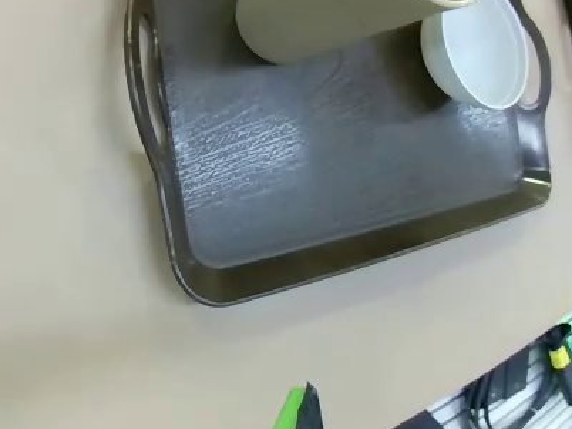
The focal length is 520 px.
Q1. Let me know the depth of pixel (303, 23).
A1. Its depth is about 0.276 meters.

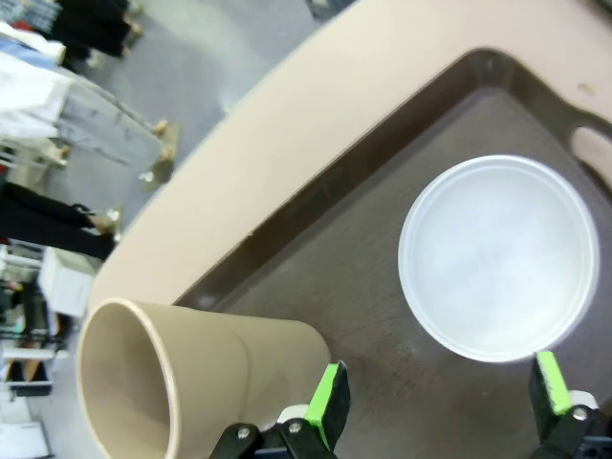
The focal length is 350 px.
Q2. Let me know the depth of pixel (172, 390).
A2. Its depth is about 0.109 meters.

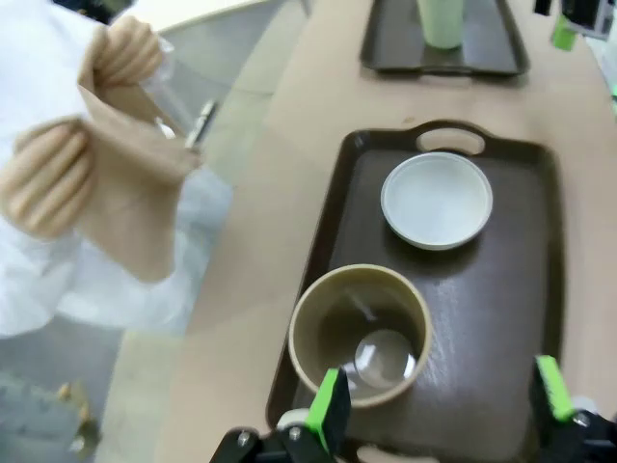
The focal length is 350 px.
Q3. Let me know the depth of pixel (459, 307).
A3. Its depth is about 0.333 meters.

